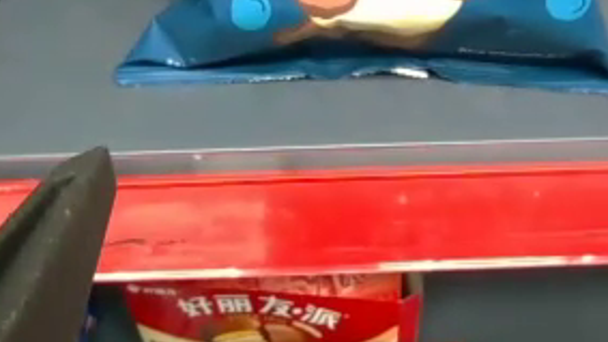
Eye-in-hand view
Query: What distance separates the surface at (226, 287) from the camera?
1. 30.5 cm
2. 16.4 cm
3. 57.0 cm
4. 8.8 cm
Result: 3
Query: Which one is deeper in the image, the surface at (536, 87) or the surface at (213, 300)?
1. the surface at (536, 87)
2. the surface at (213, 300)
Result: 2
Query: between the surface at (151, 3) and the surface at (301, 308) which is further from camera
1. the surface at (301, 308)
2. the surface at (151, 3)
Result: 1
